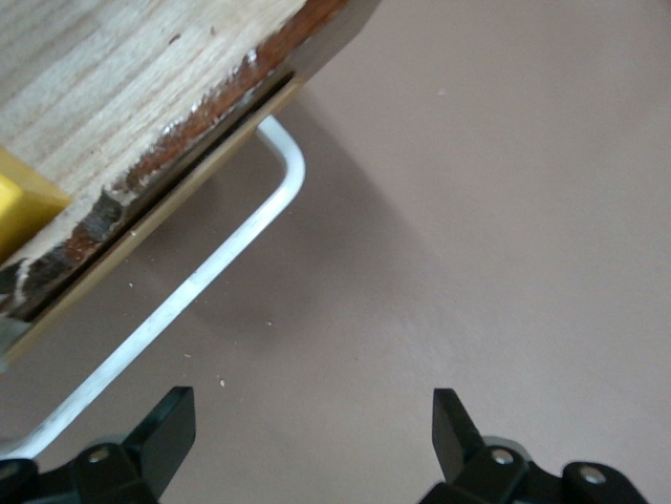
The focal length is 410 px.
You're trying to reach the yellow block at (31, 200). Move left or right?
left

